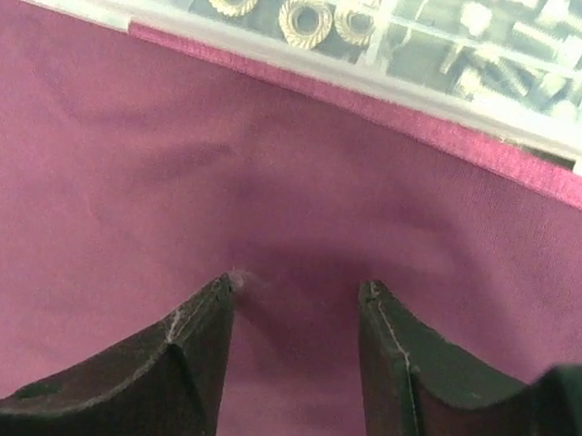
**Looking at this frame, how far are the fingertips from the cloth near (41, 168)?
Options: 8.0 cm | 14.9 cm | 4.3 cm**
8.0 cm

